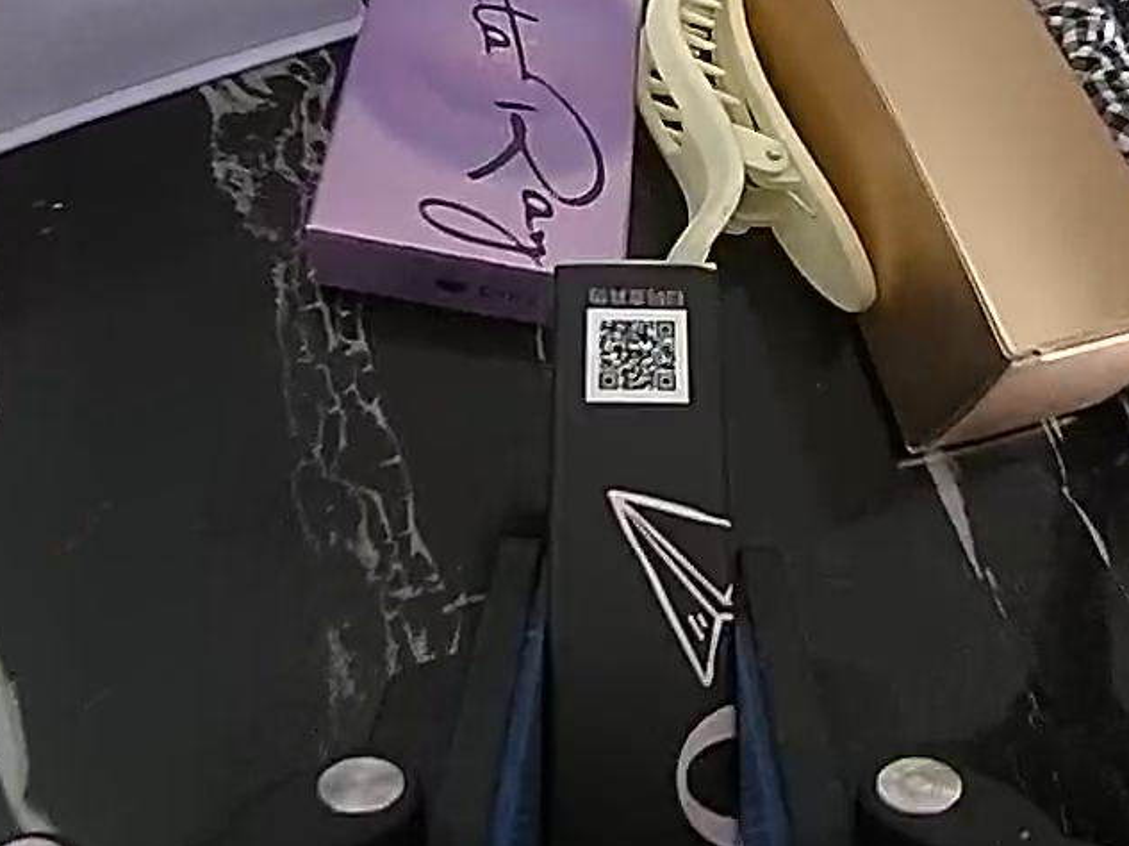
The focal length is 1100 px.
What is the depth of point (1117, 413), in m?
0.199
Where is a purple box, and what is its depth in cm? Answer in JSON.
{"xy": [477, 168], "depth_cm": 17.4}
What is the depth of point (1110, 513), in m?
0.187
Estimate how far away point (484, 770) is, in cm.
8.3
